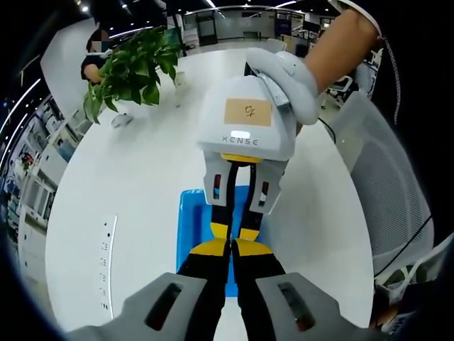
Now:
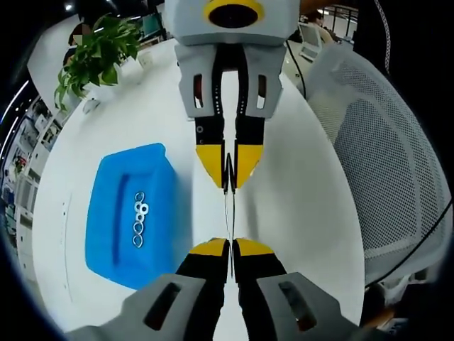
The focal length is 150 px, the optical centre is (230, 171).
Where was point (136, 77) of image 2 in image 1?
[171, 97]
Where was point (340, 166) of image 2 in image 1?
[357, 192]
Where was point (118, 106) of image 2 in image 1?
[161, 128]
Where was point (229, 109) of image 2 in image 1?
hidden
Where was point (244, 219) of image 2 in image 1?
[305, 231]
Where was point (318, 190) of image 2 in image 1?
[345, 209]
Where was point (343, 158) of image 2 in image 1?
[359, 184]
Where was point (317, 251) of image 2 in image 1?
[346, 248]
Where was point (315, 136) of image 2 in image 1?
[342, 170]
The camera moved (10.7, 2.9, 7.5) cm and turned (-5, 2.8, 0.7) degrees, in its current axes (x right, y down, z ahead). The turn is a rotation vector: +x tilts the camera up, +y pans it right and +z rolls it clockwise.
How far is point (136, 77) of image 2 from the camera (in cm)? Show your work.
Match in image 1: (171, 97)
Lens distortion: too large to triangulate
Depth ≈ 45.3 cm
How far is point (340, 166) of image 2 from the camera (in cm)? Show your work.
Match in image 1: (357, 192)
Lens distortion: too large to triangulate
Depth ≈ 19.0 cm
